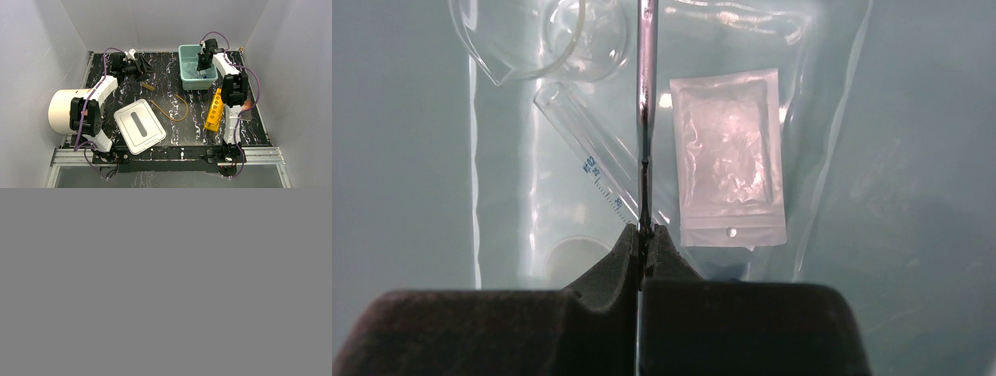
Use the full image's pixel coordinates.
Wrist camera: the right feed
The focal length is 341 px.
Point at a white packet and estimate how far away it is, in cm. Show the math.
Position in the image: (731, 168)
Edges: (724, 75), (735, 247)
Apparent size = √((735 − 724)² + (247 − 75)²) = 172 px
Actual size ≈ 10.4 cm
Depth = focal length × actual size ÷ apparent size = 341 × 10.4 ÷ 172 = 20.6 cm
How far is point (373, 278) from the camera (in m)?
0.142
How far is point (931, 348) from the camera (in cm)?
21.6
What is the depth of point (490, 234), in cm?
20.6
